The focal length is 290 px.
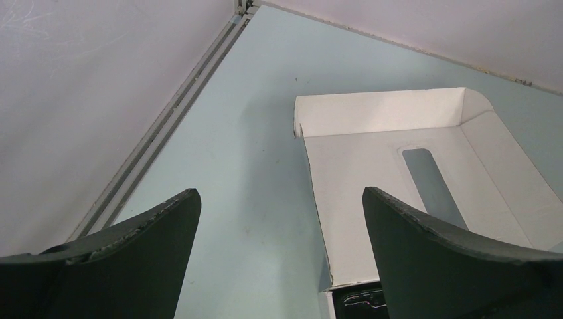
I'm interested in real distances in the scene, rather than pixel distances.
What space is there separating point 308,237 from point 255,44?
380mm

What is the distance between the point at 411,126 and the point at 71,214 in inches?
20.25

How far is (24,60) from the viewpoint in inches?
10.92

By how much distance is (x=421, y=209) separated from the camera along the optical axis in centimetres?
36.2

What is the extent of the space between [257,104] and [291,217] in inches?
7.98

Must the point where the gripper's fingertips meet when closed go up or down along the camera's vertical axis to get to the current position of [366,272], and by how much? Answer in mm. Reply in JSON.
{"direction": "down", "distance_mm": 106}

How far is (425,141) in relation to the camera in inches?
16.85

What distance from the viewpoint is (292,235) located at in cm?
38.7

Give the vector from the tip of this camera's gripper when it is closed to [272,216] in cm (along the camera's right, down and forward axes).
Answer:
(-1.4, 5.9, 24.8)

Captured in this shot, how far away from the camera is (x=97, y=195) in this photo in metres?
0.432

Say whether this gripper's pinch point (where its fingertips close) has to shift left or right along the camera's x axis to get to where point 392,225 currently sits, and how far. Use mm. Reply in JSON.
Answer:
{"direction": "right", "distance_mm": 44}

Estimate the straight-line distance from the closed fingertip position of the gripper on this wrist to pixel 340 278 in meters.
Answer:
0.204

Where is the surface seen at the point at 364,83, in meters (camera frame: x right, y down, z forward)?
(0.150, -0.141, 0.526)

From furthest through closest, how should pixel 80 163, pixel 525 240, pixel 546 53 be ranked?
pixel 546 53, pixel 80 163, pixel 525 240

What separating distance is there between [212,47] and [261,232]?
0.413 meters

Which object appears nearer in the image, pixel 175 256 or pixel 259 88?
pixel 175 256

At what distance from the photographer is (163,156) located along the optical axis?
0.427 meters

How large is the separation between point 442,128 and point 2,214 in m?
0.580

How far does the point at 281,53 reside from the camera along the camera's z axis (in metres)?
0.551

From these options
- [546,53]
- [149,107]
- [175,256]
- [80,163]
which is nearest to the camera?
[175,256]

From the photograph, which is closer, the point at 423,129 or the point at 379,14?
the point at 423,129

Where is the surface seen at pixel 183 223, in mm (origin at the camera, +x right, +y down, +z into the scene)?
(-44, 28, 125)

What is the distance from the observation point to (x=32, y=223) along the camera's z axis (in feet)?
1.139

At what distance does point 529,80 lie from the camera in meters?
0.572

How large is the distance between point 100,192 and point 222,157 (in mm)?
198

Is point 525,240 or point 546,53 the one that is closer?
point 525,240

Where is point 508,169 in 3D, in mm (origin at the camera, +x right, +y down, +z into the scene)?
(297, 13, 372)
